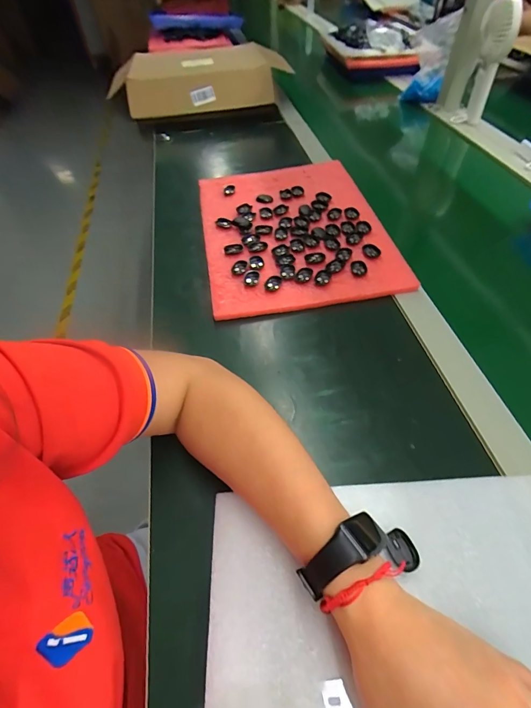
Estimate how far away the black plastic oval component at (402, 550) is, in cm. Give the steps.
Edges: (390, 530), (414, 571)
True span: about 3.5 cm
Span in pixels = sqrt((414 - 390)^2 + (571 - 530)^2) = 48 px
Focal length: about 360 px
Distance from the camera = focal length * true span / span in pixels = 360 * 3.5 / 48 = 26.2 cm
